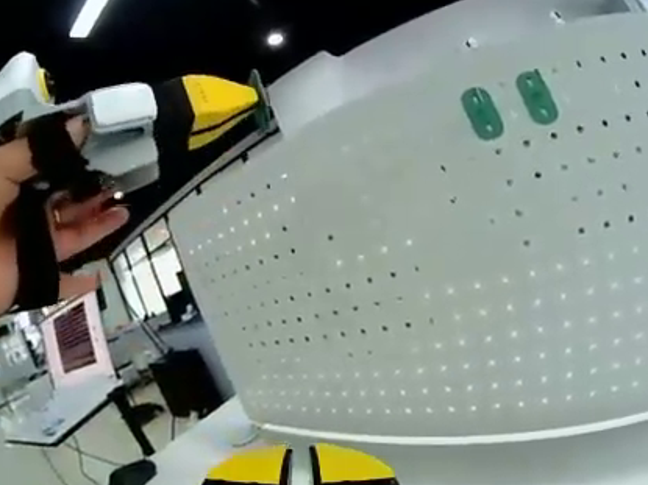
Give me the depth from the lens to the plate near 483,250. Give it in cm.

25.9

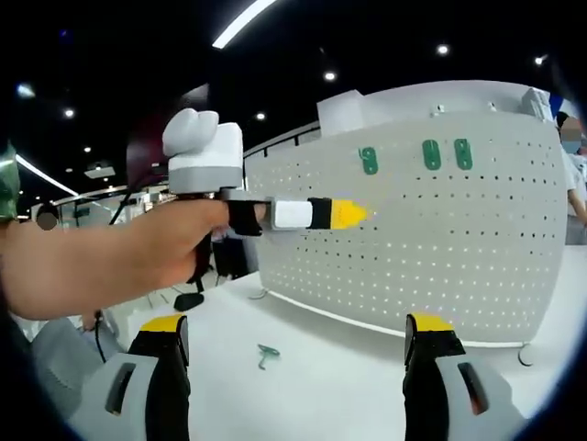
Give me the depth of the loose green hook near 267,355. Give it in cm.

29.4

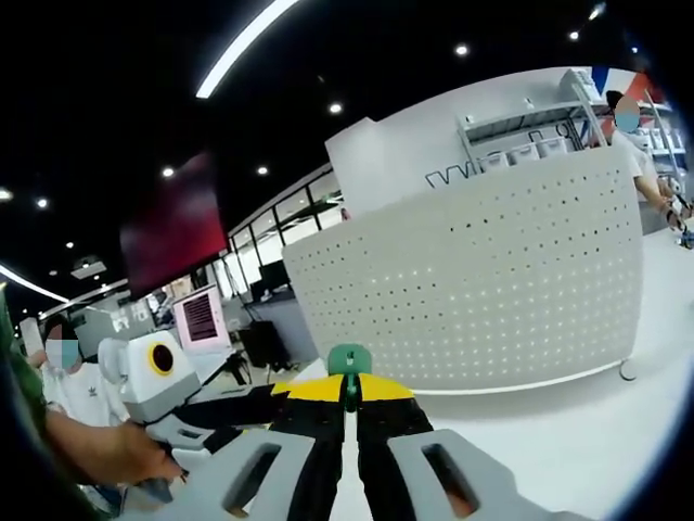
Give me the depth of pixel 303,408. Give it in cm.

7.1

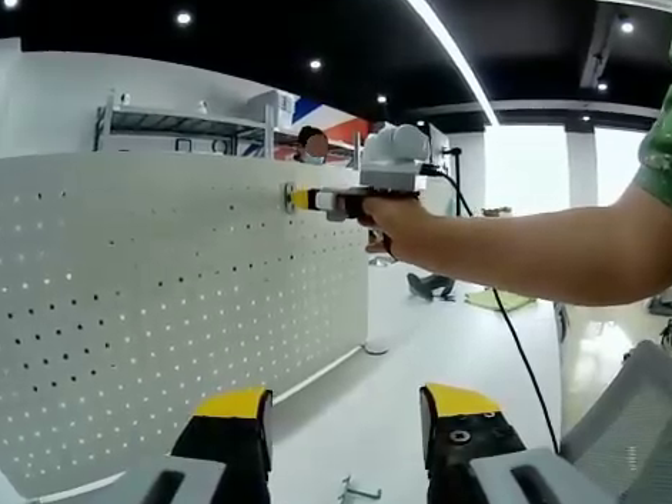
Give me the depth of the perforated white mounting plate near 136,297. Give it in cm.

26.5

